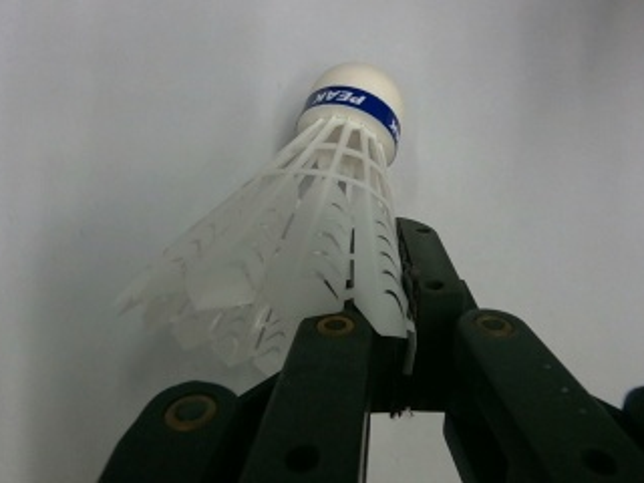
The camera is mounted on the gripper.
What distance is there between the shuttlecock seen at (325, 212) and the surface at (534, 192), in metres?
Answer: ~0.079m
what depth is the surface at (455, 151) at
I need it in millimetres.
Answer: ~135mm
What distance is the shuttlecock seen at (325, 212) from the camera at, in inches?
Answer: ~3.7in
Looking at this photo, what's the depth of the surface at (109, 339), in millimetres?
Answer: ~127mm
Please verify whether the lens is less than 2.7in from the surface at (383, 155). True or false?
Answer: False
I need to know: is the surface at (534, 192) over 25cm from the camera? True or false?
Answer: False
